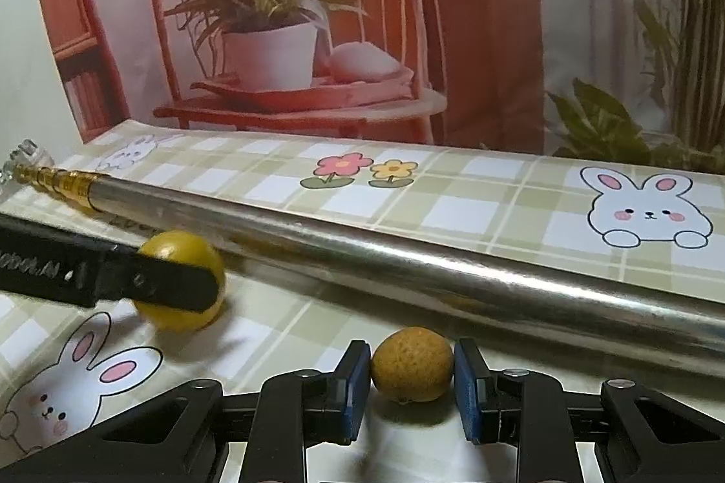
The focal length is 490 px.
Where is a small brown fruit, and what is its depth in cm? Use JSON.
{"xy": [410, 369], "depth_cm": 14.2}
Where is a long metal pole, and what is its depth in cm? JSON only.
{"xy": [619, 319], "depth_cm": 16.4}
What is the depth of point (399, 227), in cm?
26.7
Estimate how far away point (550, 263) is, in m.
0.230
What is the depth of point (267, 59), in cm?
58.8
